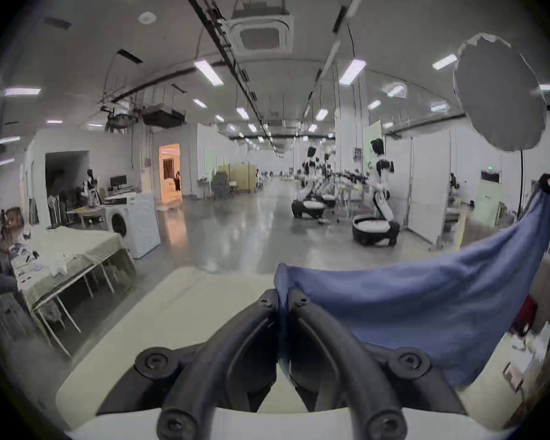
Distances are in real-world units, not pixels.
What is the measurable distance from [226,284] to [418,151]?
354.5cm

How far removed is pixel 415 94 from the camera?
4686 millimetres

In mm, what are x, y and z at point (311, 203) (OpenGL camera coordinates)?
(794, 362, -3708)

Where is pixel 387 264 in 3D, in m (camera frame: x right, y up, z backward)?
(1.382, -0.561, -1.835)

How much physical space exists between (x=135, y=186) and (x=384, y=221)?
8213mm

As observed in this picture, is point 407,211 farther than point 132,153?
No

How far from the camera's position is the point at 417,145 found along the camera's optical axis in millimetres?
2312

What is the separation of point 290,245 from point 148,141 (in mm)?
7385

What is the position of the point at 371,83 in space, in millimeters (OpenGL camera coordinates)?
(3948, 5622, -5001)

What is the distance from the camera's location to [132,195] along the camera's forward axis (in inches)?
69.86

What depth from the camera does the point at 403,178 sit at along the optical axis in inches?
112.77

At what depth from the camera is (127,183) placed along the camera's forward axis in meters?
5.574

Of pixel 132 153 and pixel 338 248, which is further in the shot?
pixel 132 153

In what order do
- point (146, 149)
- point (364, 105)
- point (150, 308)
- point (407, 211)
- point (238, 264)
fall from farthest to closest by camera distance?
point (146, 149), point (364, 105), point (407, 211), point (238, 264), point (150, 308)

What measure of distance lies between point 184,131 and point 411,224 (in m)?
7.854

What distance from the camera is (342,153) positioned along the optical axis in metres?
5.250

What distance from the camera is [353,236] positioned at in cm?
254.9

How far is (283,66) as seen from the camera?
4835 millimetres

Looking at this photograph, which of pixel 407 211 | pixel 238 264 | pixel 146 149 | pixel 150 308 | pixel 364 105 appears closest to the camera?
pixel 150 308

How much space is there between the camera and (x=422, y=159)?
223.8 centimetres

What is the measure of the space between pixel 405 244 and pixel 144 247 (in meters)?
3.888

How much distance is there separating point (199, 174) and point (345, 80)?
19.353ft

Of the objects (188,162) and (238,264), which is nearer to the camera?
(238,264)
